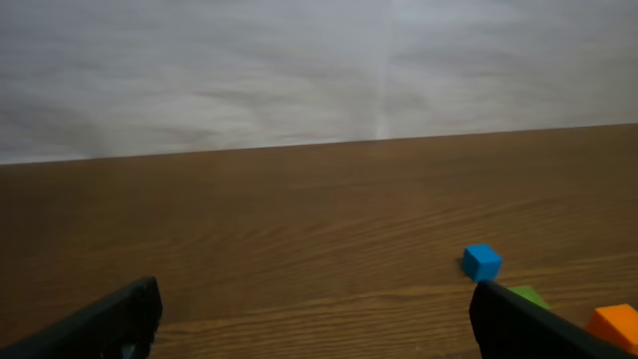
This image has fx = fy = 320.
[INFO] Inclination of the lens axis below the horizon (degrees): 29
